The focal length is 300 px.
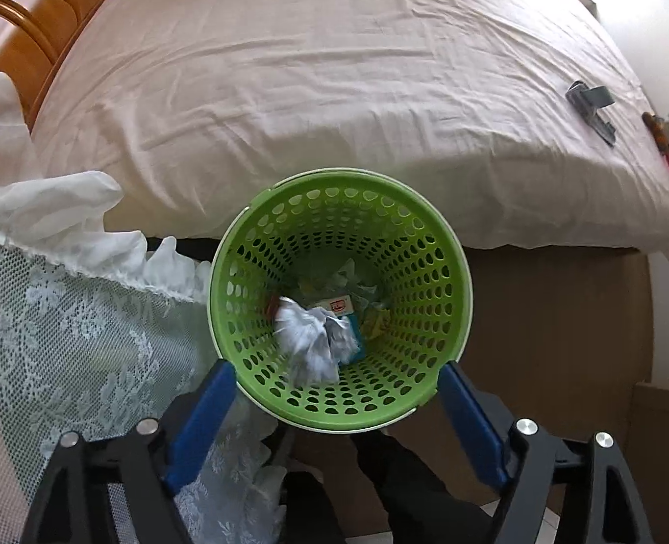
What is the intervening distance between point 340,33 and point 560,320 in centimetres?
105.9

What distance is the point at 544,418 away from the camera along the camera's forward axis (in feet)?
2.559

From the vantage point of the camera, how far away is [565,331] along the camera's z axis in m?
0.826

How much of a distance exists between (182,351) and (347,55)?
1.456 feet

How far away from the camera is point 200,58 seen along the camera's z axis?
35.3 cm

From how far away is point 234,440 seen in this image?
351mm

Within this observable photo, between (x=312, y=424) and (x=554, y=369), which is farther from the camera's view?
(x=554, y=369)

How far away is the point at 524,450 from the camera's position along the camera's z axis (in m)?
0.060

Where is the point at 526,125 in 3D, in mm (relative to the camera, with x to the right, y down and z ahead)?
(288, -227, 351)

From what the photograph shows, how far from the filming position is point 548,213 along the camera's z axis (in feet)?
1.385

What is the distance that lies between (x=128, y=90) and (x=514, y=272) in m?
1.077

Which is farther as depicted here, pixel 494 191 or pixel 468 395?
pixel 494 191

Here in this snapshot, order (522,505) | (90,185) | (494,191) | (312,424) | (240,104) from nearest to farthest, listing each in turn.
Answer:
(522,505)
(90,185)
(312,424)
(240,104)
(494,191)

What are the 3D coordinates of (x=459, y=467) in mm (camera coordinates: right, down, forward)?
(408, 625, 766)

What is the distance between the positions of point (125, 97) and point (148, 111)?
79mm

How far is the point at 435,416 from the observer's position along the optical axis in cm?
79.0

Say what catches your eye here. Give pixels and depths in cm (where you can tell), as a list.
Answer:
- green basket (243, 275): 34.1 cm
- crumpled paper (314, 339)
- lace cloth (48, 343)

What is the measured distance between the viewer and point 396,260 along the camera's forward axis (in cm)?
43.0
